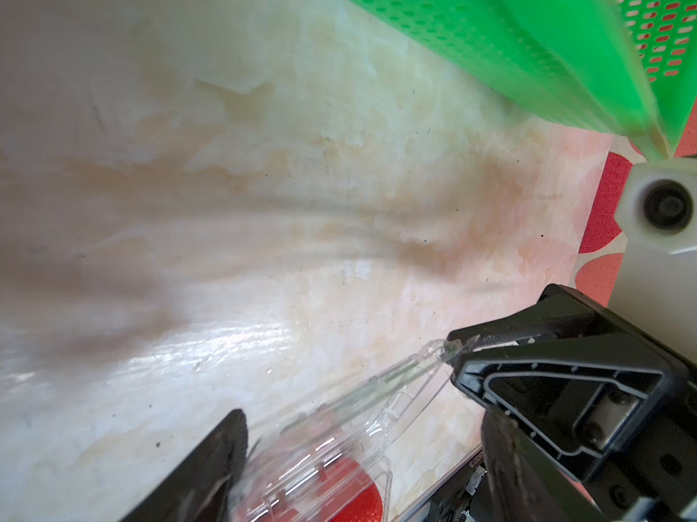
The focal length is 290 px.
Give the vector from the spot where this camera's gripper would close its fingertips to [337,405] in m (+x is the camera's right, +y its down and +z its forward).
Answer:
(-0.011, 0.038, 0.093)

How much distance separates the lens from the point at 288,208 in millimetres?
134

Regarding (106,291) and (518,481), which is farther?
(106,291)

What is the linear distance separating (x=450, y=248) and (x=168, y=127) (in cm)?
19.5

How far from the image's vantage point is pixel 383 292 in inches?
7.53

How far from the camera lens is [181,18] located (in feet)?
0.310

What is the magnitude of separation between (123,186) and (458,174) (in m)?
0.195

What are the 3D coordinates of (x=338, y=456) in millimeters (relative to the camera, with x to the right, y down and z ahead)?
(-6, 122, 196)

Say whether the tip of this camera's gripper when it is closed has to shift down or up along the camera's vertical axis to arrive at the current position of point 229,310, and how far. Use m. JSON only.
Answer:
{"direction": "up", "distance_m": 0.029}

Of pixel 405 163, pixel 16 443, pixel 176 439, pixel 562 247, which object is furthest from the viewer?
pixel 562 247

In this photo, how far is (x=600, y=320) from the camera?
5.25 inches

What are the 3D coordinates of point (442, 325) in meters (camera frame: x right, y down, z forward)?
(0.082, 0.052, 0.251)

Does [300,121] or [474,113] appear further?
[474,113]

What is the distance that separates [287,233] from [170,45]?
7.3 cm

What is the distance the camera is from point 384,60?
0.478ft

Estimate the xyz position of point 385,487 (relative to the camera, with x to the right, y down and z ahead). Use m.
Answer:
(0.032, 0.184, 0.254)

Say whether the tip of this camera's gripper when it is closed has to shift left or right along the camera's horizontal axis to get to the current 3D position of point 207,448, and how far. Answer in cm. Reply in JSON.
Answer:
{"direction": "left", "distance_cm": 4.1}

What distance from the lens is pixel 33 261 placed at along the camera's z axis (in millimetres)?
89

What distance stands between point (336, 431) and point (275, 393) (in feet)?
0.207

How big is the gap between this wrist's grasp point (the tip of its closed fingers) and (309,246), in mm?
79

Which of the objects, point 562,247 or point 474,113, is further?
point 562,247

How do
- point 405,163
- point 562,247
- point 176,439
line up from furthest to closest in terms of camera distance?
1. point 562,247
2. point 405,163
3. point 176,439

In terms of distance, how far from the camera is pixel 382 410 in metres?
0.221

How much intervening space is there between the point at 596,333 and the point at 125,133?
0.204m

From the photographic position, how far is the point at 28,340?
0.093 meters

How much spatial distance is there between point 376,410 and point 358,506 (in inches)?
2.13

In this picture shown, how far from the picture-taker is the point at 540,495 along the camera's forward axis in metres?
0.063
